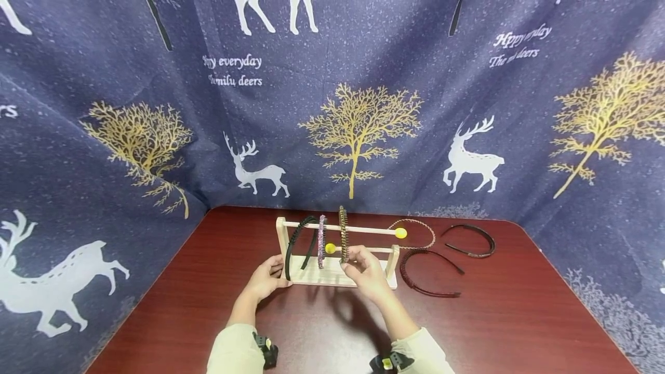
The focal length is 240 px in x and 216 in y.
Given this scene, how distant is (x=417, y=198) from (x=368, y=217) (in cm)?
16.7

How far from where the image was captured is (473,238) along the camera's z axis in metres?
0.701

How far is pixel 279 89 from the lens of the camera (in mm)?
519

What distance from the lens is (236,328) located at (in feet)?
1.347

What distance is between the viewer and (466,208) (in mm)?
764

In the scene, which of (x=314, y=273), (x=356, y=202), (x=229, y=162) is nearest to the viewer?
(x=314, y=273)

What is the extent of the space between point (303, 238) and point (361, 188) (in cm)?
22.7

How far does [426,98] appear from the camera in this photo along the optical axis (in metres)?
0.552

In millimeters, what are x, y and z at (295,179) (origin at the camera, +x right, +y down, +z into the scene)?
(-114, -25, 713)

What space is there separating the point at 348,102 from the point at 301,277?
46.5 cm

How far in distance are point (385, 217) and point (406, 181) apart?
18.5 centimetres

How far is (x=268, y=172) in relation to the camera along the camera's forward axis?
69.3 cm

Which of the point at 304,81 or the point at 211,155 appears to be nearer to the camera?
the point at 304,81

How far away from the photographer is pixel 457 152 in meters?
0.654

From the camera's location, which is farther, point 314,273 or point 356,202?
point 356,202

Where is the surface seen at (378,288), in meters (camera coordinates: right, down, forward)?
(0.079, 0.200, 0.432)

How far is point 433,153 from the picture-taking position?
2.000 feet

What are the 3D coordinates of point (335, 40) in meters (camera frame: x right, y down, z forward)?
(0.002, -0.313, 0.465)

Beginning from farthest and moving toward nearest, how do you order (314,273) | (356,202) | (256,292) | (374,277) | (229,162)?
(356,202)
(229,162)
(314,273)
(256,292)
(374,277)

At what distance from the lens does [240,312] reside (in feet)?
1.488

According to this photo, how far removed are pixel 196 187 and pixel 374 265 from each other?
0.591 m

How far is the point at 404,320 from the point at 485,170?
1.646ft

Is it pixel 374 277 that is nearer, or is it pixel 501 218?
pixel 374 277
